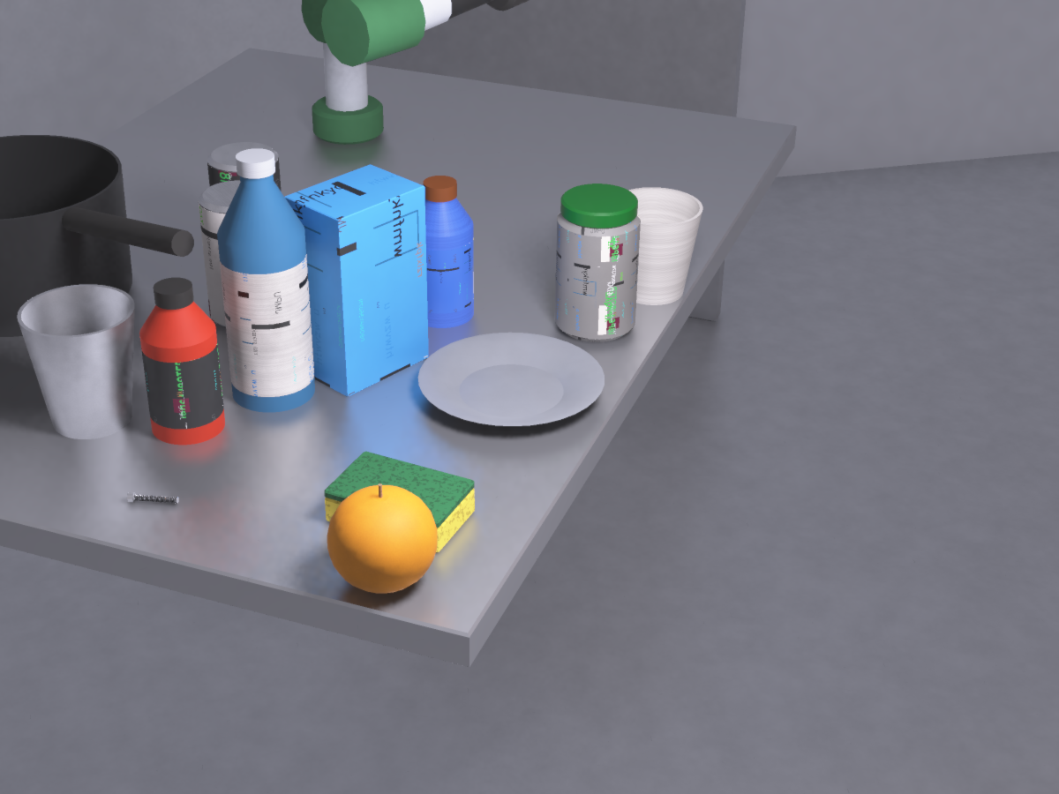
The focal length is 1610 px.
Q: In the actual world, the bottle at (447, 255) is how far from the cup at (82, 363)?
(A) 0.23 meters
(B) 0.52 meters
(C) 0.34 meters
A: (C)
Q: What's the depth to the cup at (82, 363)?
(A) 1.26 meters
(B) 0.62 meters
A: (A)
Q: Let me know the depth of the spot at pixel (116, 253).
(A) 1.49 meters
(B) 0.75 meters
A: (A)
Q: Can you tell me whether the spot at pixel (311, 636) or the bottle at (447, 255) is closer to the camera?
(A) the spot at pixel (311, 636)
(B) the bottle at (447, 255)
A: (B)
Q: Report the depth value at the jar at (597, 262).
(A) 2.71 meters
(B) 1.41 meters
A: (B)
